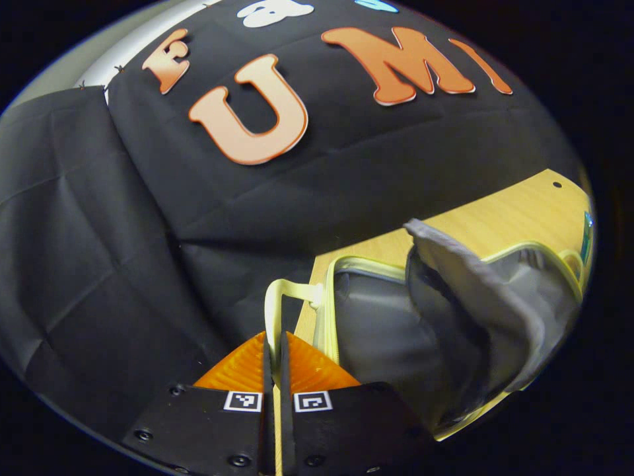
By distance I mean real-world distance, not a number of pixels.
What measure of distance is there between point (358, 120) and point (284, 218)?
39.1 cm

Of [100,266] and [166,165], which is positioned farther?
[166,165]

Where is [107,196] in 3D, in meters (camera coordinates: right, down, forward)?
(-0.656, -0.163, 0.413)

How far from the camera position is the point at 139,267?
18.75 inches

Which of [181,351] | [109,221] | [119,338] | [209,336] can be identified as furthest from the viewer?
[209,336]

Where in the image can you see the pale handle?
(273, 309)

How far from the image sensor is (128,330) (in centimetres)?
36.1

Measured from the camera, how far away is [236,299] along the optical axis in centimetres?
73.7

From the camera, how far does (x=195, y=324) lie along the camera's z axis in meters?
0.598

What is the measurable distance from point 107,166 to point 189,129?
1.138 ft

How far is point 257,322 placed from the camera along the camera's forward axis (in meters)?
0.735

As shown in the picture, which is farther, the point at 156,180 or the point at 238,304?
the point at 238,304

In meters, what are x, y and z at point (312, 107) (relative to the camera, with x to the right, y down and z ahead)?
(0.007, -0.372, 0.441)

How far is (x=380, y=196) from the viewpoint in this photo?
58.6cm

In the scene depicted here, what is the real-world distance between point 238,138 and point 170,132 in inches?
10.25

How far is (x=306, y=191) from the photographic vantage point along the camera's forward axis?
0.585 m

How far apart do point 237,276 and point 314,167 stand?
512 mm

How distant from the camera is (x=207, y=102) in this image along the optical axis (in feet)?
1.403
